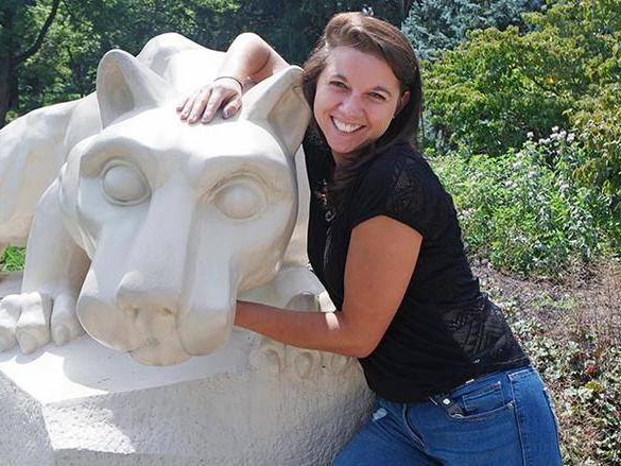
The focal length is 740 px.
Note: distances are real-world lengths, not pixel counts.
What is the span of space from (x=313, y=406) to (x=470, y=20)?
15.6m

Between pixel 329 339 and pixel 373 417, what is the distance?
429 mm

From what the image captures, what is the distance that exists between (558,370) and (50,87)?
88.9ft

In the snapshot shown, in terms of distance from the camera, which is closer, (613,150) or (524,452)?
(524,452)

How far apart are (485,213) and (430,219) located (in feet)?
16.7

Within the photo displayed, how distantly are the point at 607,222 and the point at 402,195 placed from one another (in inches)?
188

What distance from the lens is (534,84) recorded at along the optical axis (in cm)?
1190

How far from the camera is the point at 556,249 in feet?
18.8

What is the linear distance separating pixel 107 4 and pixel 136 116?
2450 cm

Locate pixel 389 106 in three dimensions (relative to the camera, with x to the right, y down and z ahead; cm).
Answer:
(19, -31, 181)

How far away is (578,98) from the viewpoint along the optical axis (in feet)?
37.5

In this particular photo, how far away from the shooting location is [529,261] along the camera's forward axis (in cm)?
575

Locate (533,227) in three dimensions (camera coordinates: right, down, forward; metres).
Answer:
(1.81, -0.04, 6.10)

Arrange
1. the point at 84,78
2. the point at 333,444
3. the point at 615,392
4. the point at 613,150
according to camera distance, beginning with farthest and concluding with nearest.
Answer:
1. the point at 84,78
2. the point at 613,150
3. the point at 615,392
4. the point at 333,444

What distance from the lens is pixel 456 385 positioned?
1877 mm

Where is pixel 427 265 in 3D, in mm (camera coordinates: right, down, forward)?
(292, 83, 1864)

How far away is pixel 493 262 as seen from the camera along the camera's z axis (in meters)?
5.93

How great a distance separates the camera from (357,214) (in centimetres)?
178

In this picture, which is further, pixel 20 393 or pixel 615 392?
pixel 615 392

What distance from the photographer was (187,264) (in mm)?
1546

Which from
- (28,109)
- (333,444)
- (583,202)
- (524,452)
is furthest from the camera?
(28,109)

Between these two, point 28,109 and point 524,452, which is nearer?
point 524,452

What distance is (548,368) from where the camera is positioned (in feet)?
11.3
